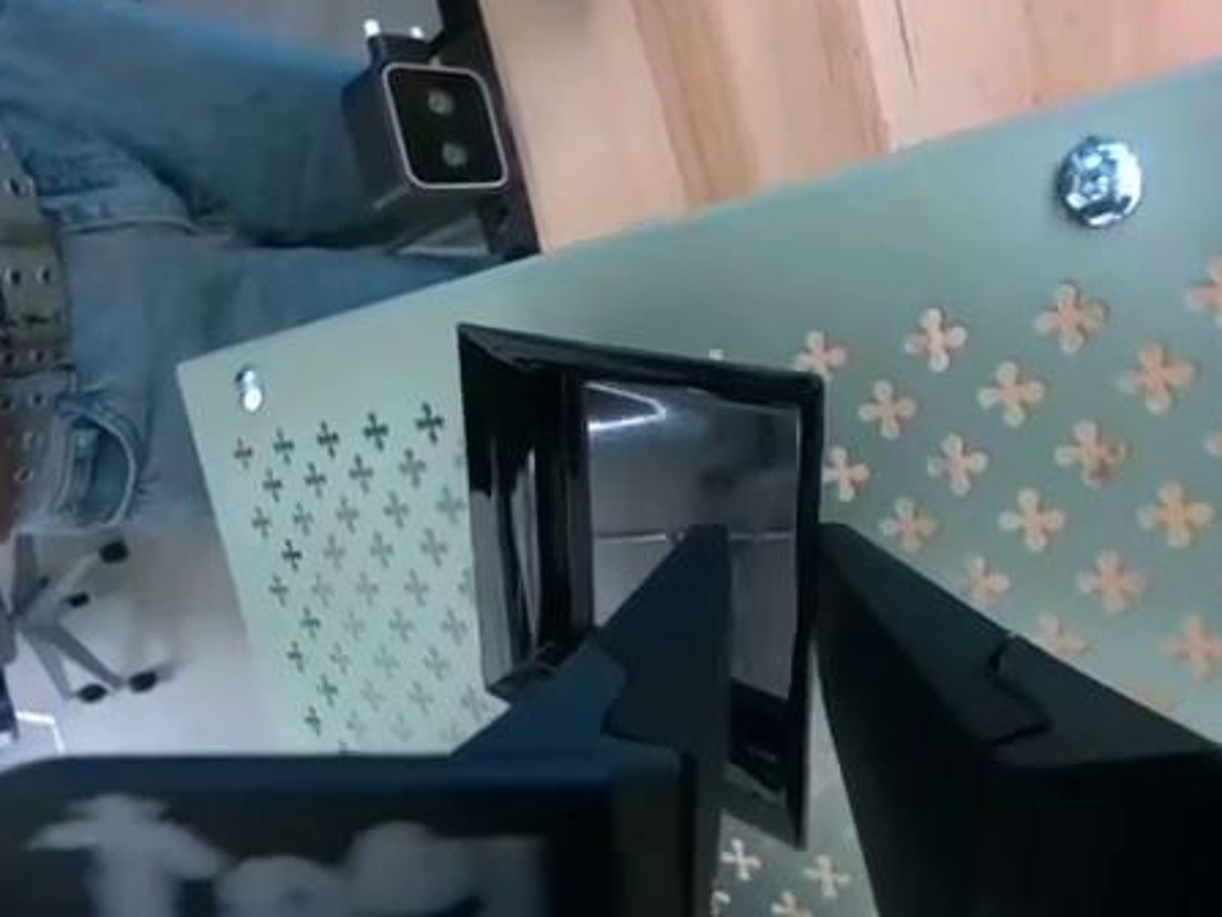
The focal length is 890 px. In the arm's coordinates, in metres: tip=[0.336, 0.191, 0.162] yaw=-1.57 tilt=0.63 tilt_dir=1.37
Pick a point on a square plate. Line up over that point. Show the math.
Square plate: at (658, 522)
Going straight down, the gripper lands at: (854, 530)
Gap right in the image: about -0.023 m
Gap up in the image: about 0.001 m
Image right, in the arm's axes = (cos(yaw), sin(yaw)) = (cos(-1.57), sin(-1.57)) = (0.001, -1.000)
Image up, in the arm's axes = (-sin(yaw), cos(yaw)) = (1.000, 0.001)
Move = gap right * image right + gap up * image up = -0.023 * (0.001, -1.000) + 0.001 * (1.000, 0.001) = (0.001, 0.023) m
Goal = tip + move = (0.336, 0.191) + (0.001, 0.023) = (0.337, 0.214) m
Length of the move = sqrt(0.001^2 + 0.023^2) = 0.023 m
Lined up before the move (within 0.02 m)? 0.023 >= 0.02, so no
